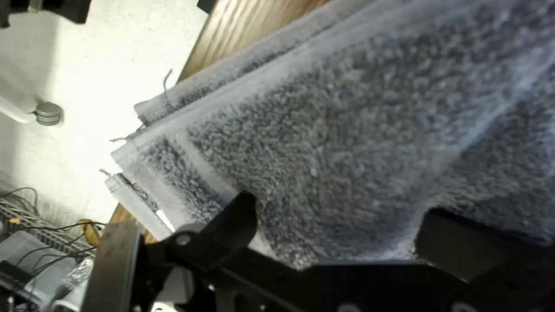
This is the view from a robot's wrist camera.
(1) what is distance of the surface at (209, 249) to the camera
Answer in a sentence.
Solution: The surface at (209, 249) has a depth from the camera of 10.1 cm.
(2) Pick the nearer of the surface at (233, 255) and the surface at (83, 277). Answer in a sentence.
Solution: Checking the surface at (233, 255) against the surface at (83, 277), the one with less depth is the surface at (233, 255).
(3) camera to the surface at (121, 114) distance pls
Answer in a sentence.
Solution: From the lens, the surface at (121, 114) is about 112.9 cm away.
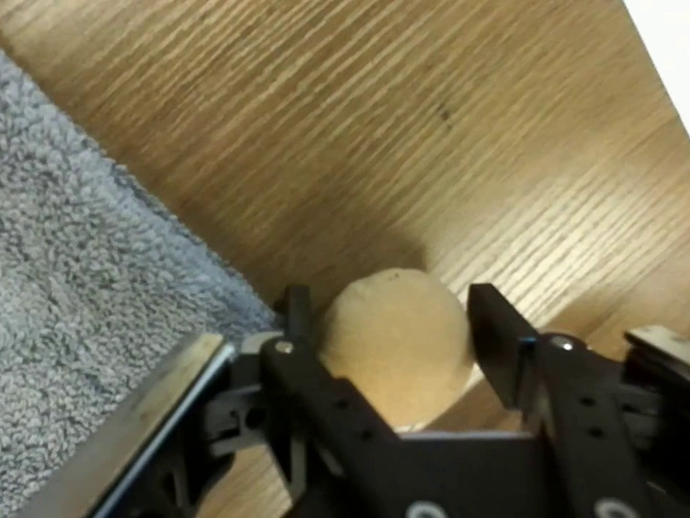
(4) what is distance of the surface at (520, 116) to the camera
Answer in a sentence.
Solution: The surface at (520, 116) has a depth from the camera of 18.1 cm.
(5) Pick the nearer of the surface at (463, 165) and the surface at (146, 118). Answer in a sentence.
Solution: Checking the surface at (463, 165) against the surface at (146, 118), the one with less depth is the surface at (146, 118).
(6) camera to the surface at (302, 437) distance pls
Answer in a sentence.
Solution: From the lens, the surface at (302, 437) is about 10.2 cm away.
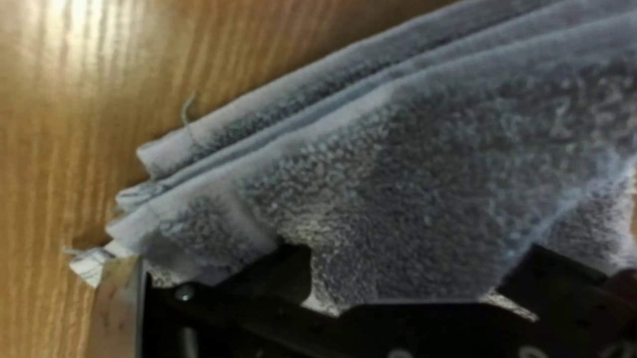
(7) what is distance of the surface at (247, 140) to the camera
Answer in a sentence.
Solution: The surface at (247, 140) has a depth from the camera of 11.8 cm.
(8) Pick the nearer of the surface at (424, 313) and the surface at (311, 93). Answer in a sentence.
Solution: Checking the surface at (424, 313) against the surface at (311, 93), the one with less depth is the surface at (424, 313).
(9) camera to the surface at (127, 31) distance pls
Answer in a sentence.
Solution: From the lens, the surface at (127, 31) is about 10.0 cm away.
